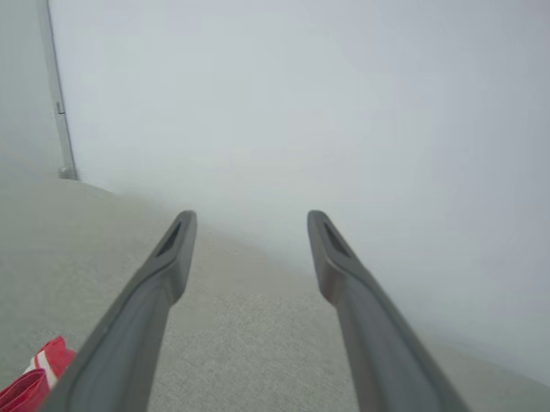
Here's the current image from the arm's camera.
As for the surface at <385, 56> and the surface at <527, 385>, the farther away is the surface at <385, 56>.
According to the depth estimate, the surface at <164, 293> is 3.0 inches from the camera.
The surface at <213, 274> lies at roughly 16.4 inches from the camera.
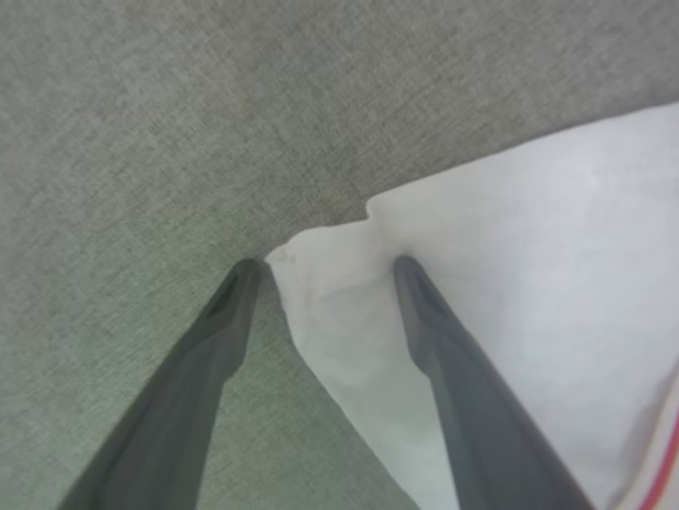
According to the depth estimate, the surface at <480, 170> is 4.0 inches from the camera.
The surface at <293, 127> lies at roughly 4.0 inches from the camera.
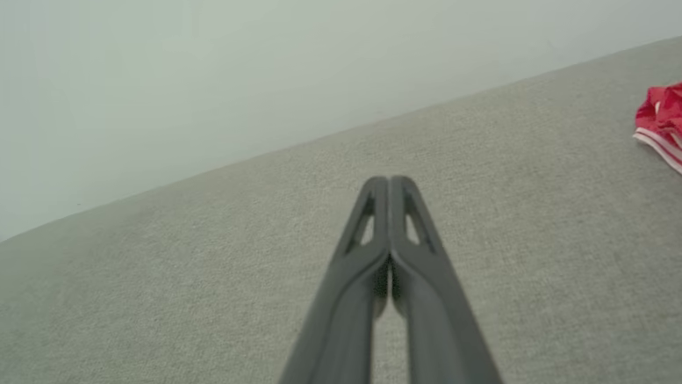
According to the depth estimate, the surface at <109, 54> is 28.1 inches from the camera.
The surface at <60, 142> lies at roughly 32.9 inches from the camera.
